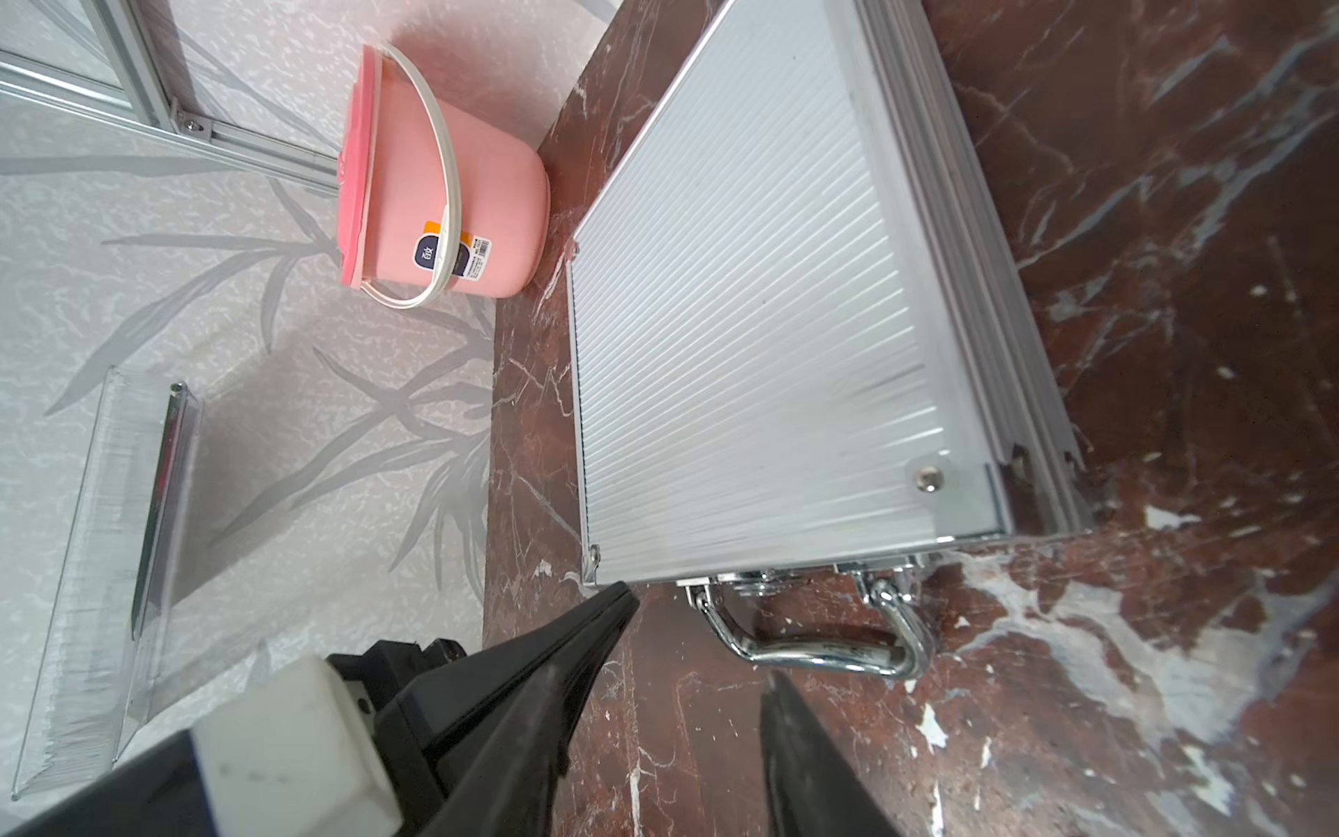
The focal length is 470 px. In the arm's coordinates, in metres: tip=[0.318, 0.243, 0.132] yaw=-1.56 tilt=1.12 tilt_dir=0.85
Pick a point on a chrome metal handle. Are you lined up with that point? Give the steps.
Chrome metal handle: pixel (899, 660)
Spot straight below the gripper: (959, 621)
Gap right in the image ≈ -0.018 m
Gap up in the image ≈ -0.015 m
Image right, in the arm's axes = (cos(yaw), sin(yaw)) = (cos(-1.56), sin(-1.56)) = (0.011, -1.000)
Image up, in the arm's axes = (-sin(yaw), cos(yaw)) = (1.000, 0.011)
Move = gap right · image right + gap up · image up = -0.018 · (0.011, -1.000) + (-0.015) · (1.000, 0.011) = (-0.015, 0.018) m
Goal = tip + move = (0.318, 0.243) + (-0.015, 0.018) = (0.303, 0.261) m
Length of the move = √((-0.015)² + 0.018²) = 0.023 m
Lined up (within 0.02 m)? 0.023 ≥ 0.02, so no
